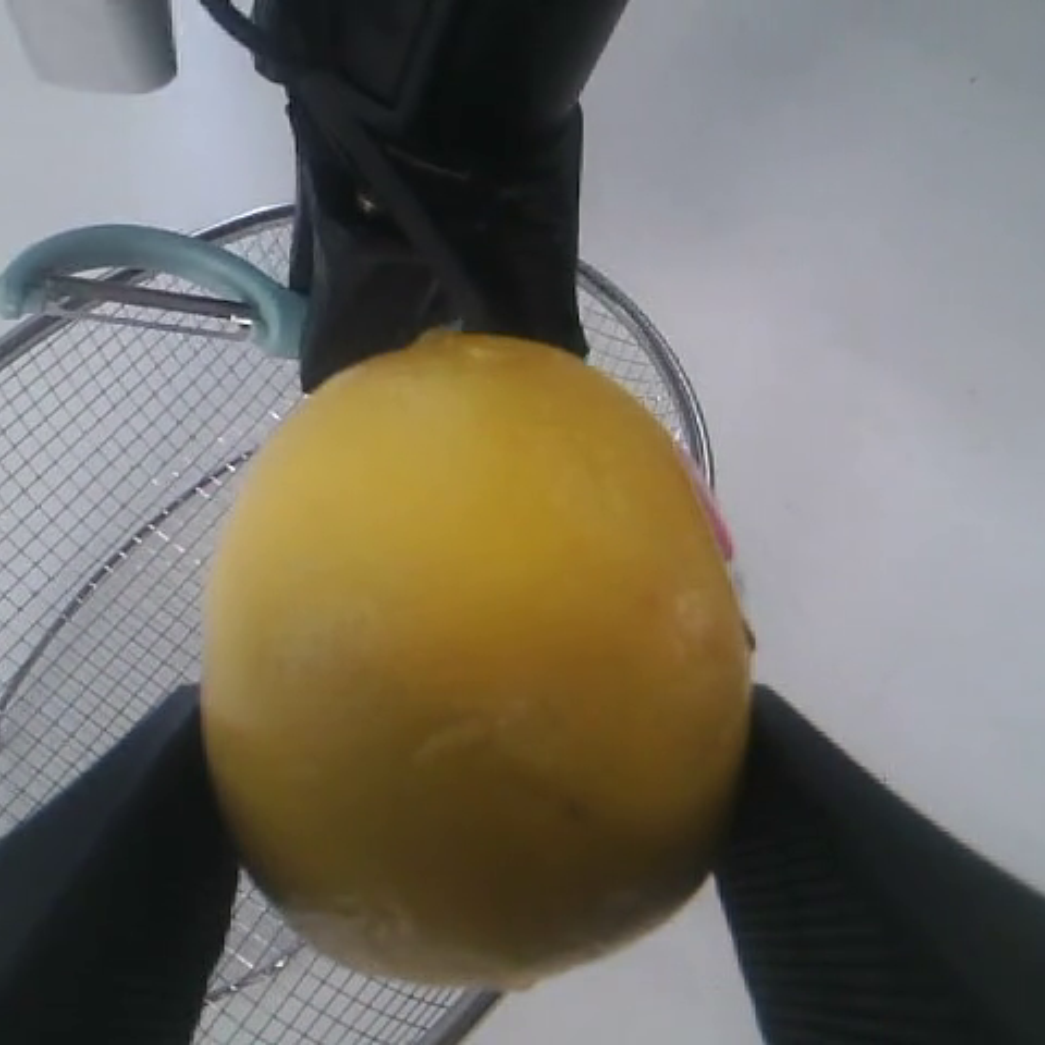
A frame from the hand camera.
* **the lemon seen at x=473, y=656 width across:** 5.1 centimeters
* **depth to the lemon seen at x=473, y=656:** 8.9 centimeters
